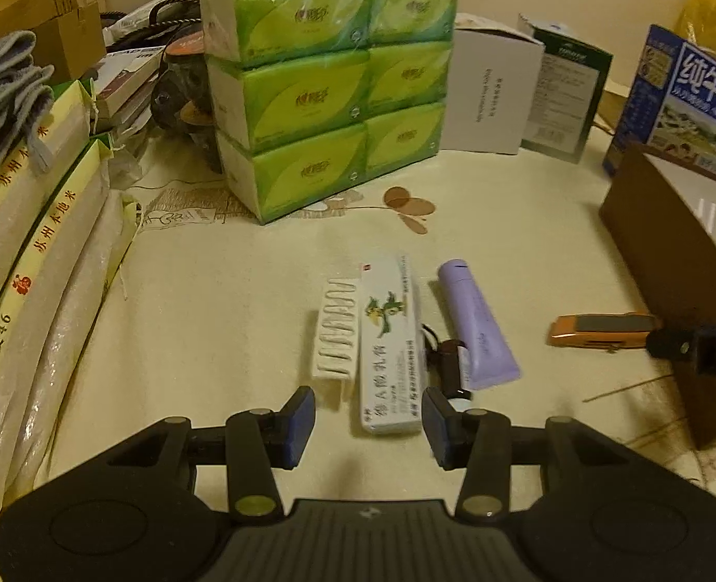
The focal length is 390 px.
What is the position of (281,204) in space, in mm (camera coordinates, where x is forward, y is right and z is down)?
(383, -78, -88)

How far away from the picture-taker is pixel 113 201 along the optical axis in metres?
0.341

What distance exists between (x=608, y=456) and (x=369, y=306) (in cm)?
21.1

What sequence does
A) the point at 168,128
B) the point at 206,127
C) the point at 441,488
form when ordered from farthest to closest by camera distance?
the point at 168,128 → the point at 206,127 → the point at 441,488

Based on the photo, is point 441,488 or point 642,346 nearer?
point 441,488

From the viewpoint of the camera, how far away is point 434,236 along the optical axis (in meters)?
0.384

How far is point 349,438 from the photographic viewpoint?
9.61 inches

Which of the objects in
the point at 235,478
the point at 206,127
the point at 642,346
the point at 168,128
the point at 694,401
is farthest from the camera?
the point at 168,128

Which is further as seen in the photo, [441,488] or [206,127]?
[206,127]

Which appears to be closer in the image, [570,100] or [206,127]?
[206,127]

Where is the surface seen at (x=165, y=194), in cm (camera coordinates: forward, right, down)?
(42.3, -23.6, -11.9)

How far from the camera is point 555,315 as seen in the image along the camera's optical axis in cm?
32.2

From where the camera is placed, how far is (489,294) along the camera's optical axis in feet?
1.103

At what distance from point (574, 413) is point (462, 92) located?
1.336 ft

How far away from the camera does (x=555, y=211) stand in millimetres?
435

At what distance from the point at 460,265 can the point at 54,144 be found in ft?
1.182

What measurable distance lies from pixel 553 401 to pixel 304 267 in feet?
0.791

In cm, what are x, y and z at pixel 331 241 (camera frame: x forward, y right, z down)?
(37.3, -2.6, -4.8)

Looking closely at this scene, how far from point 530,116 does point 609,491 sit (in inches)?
23.24

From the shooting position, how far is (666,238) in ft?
0.998

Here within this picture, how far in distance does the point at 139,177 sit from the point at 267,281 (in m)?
0.273

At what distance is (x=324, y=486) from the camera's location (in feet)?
0.726

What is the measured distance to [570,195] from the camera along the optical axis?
18.30 inches
